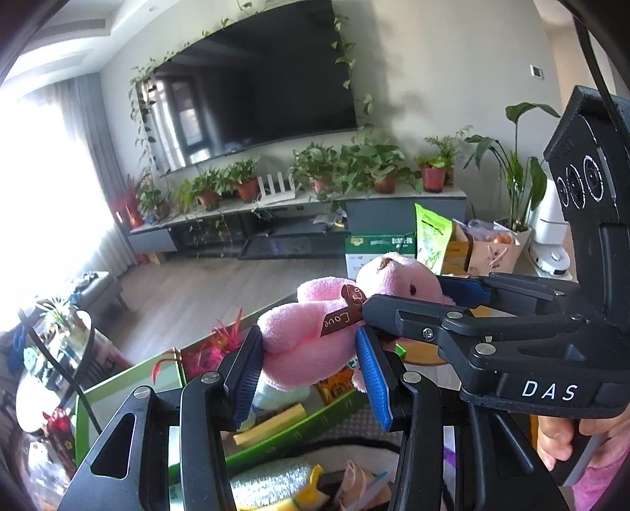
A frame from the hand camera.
depth from camera for the big dark television at <259, 78>
Options: 110cm | 240cm | 521cm | 1134cm
110cm
Is the long low media console at <299, 220> or is the spot at <424, 162> the farther one from the camera?
Options: the long low media console at <299, 220> | the spot at <424, 162>
the long low media console at <299, 220>
Of the spot at <304, 467> and the spot at <313, 102>, which one is farther from the camera?
Options: the spot at <304, 467> | the spot at <313, 102>
the spot at <313, 102>
